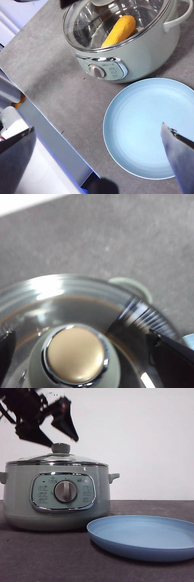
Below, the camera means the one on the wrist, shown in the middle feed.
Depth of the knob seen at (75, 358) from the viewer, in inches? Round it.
Roughly 5 inches.
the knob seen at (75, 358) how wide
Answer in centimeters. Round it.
Roughly 4 centimeters.
